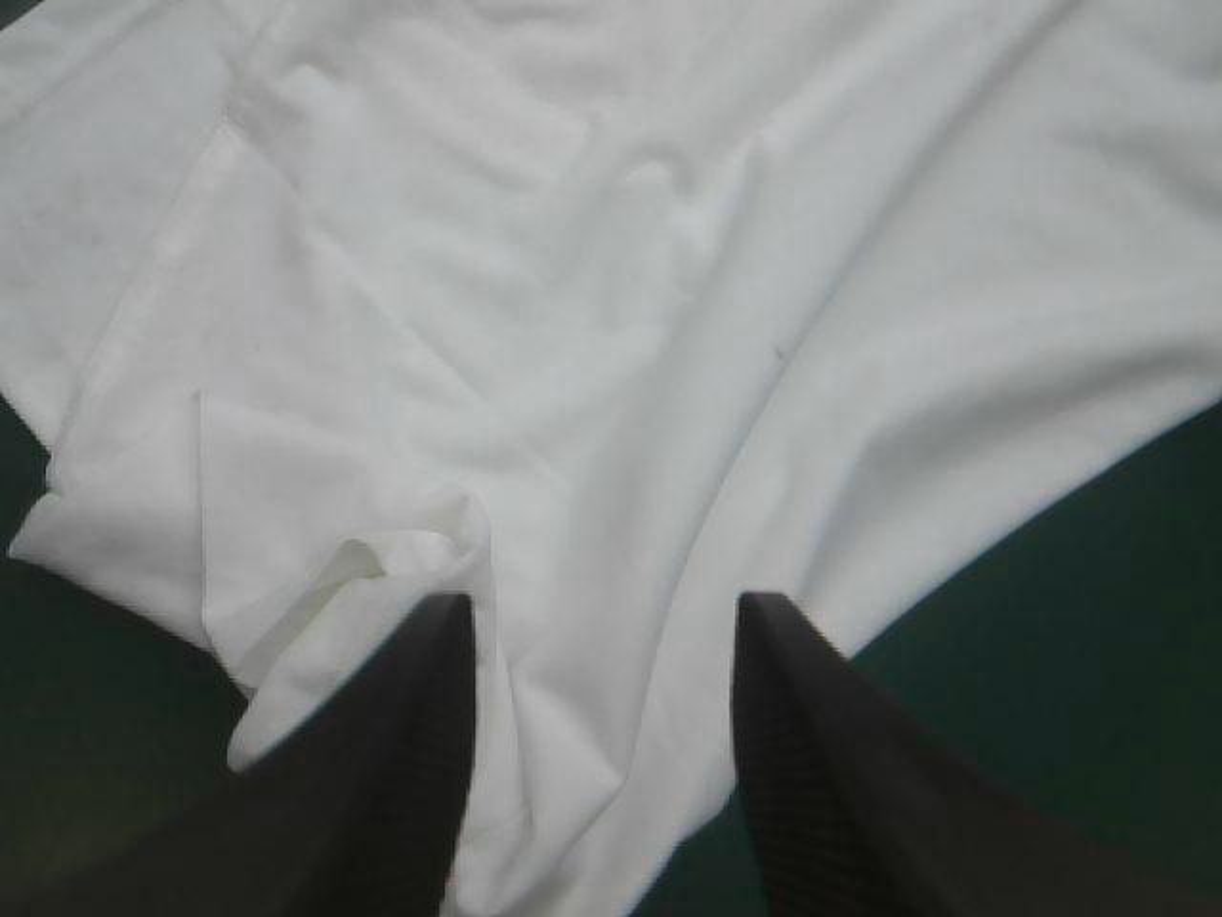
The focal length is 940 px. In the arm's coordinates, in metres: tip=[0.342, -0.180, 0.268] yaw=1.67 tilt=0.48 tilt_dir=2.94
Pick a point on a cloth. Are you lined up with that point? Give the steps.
Cloth: at (600, 319)
Where the gripper would land: (519, 567)
Error right in the picture ≈ 0.029 m
Error up in the picture ≈ 0.082 m
Picture right, in the arm's axes = (cos(yaw), sin(yaw)) = (cos(1.67), sin(1.67)) = (-0.099, 0.995)
Picture up, in the arm's axes = (-sin(yaw), cos(yaw)) = (-0.995, -0.099)
Move = error right * picture right + error up * picture up = 0.029 * (-0.099, 0.995) + 0.082 * (-0.995, -0.099) = (-0.084, 0.021) m
New position = tip + move = (0.342, -0.180) + (-0.084, 0.021) = (0.258, -0.159) m
Distance to move = sqrt((-0.084)^2 + 0.021^2) = 0.087 m
Lined up (within 0.02 m)? 0.087 >= 0.02, so no
